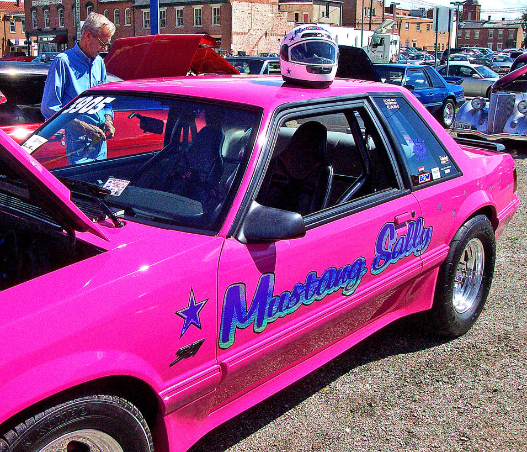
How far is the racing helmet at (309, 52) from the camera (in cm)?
274.8
